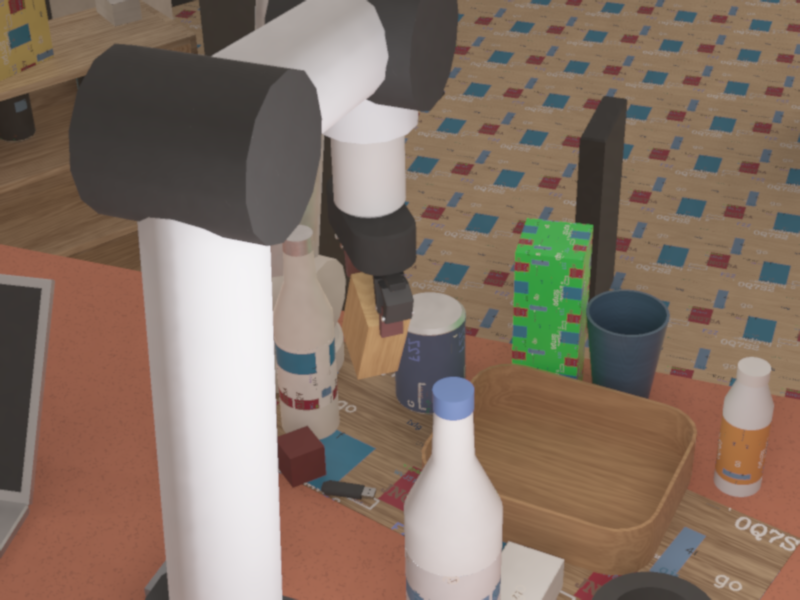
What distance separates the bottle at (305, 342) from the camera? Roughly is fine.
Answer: I'd say 1.4 metres.
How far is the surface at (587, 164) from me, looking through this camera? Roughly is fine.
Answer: It's roughly 2.9 metres from the lens.
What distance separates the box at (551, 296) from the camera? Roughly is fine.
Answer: Roughly 1.4 metres.
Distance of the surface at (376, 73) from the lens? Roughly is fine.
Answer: That's 0.9 metres.
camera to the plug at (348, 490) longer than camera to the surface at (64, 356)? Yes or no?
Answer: no
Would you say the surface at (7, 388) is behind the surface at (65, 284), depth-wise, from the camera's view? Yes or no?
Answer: no
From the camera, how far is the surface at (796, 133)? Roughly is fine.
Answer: It's about 3.9 metres away.
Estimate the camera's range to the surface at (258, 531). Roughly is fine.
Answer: I'd say 0.9 metres.
